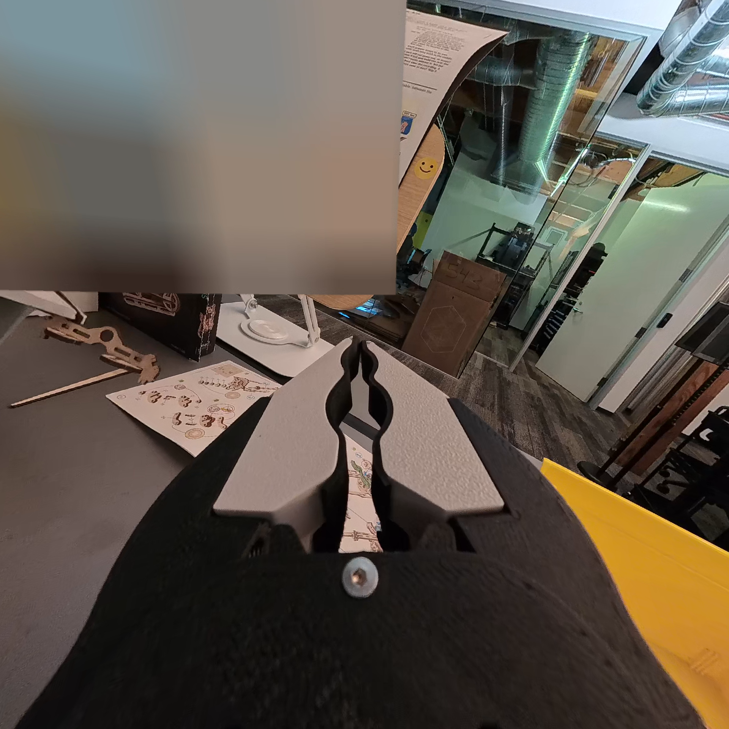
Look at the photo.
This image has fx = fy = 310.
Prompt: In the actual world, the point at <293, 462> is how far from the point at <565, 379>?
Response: 4.53 m

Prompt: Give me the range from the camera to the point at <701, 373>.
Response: 2.00 m

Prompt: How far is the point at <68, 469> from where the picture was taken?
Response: 0.21 m

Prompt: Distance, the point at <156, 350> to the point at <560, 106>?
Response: 4.90 m

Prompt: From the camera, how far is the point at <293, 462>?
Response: 0.07 m

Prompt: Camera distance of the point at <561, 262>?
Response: 3.38 m

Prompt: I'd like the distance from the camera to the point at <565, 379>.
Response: 3.83 m

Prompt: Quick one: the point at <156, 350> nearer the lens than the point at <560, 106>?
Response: yes

